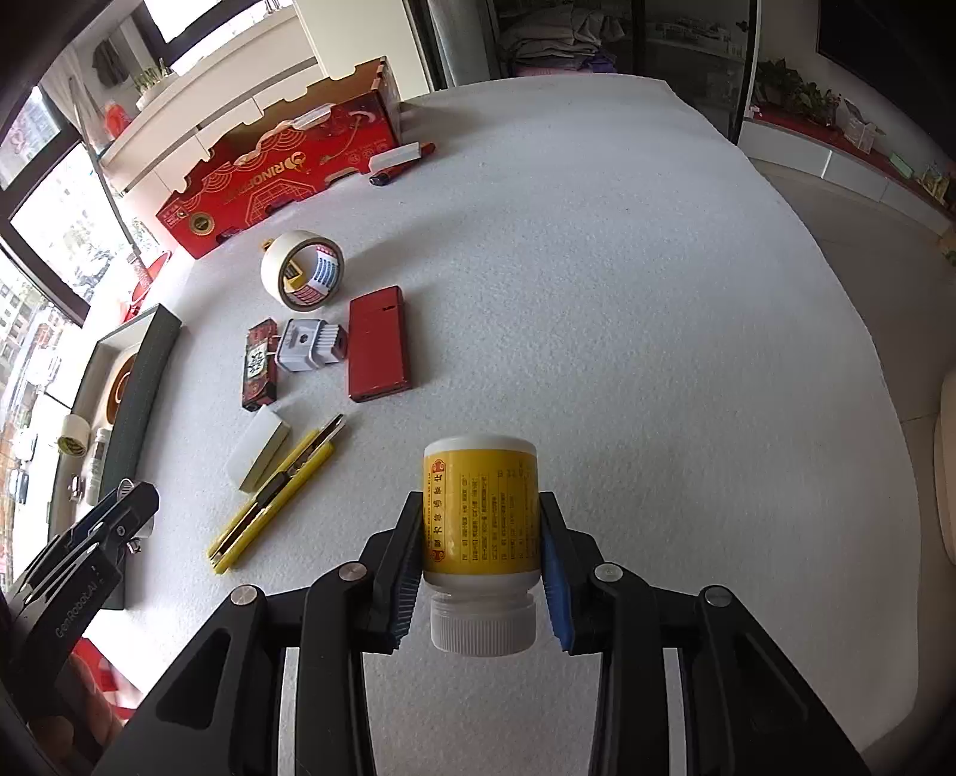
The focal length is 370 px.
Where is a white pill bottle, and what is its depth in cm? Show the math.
Pixel: (479, 489)
Opposite edges: (424, 545), (539, 544)
Span in pixels = √((539 − 424)² + (545 − 544)²) = 115 px
Actual span ≈ 3.1 cm
Distance from the camera = focal length × actual span ÷ span in pixels = 370 × 3.1 ÷ 115 = 10.0 cm
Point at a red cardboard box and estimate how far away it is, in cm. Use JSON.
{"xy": [263, 165], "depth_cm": 25.8}
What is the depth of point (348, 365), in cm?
19.1
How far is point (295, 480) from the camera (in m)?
0.173
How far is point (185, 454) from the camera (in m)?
0.205
